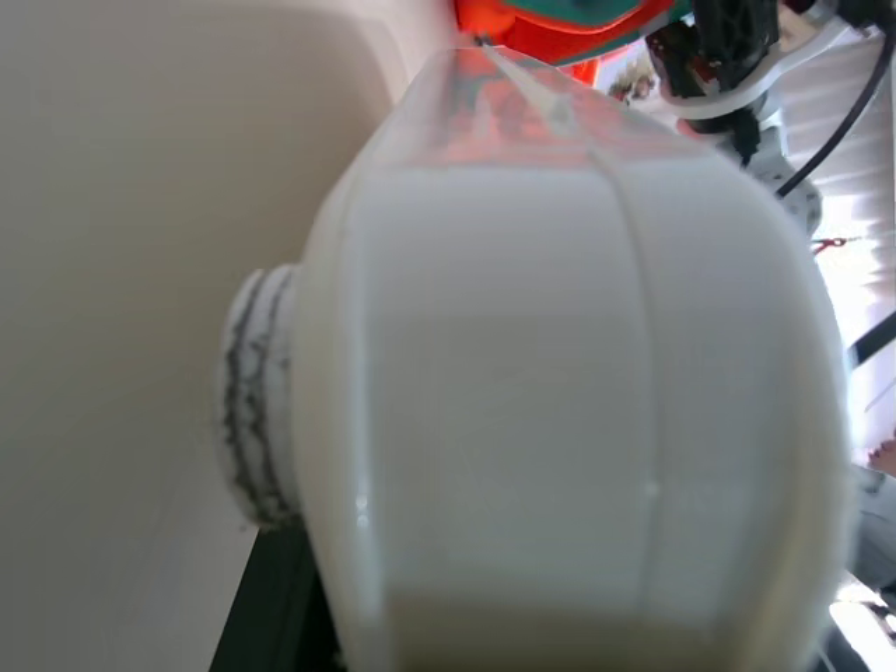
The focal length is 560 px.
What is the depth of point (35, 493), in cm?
6.3
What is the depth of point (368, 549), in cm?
6.2
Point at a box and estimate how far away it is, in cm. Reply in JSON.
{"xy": [560, 422], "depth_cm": 6.1}
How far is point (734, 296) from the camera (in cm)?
6.2
